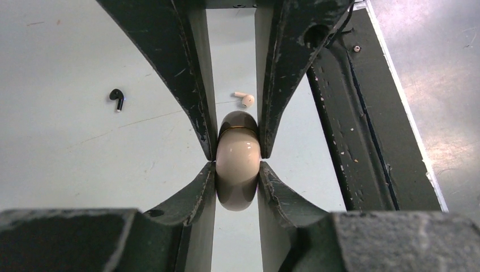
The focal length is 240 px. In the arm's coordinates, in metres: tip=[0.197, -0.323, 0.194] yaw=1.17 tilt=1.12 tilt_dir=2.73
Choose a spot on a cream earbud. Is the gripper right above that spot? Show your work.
Cream earbud: pixel (249, 99)
Going straight down, the gripper lands at: (239, 167)
Offset right in the image ≈ 0.017 m
Offset up in the image ≈ 0.117 m
Image right, in the arm's axes = (cos(yaw), sin(yaw)) = (cos(1.17), sin(1.17)) = (0.390, 0.921)
Image up, in the arm's axes = (-sin(yaw), cos(yaw)) = (-0.921, 0.390)
Move = offset right × image right + offset up × image up = 0.017 × (0.390, 0.921) + 0.117 × (-0.921, 0.390) = (-0.101, 0.061) m
Target = tip + move = (0.197, -0.323) + (-0.101, 0.061) = (0.096, -0.262) m
Length of the move = √((-0.101)² + 0.061²) = 0.118 m
Lined up (within 0.02 m)? 0.118 ≥ 0.02, so no
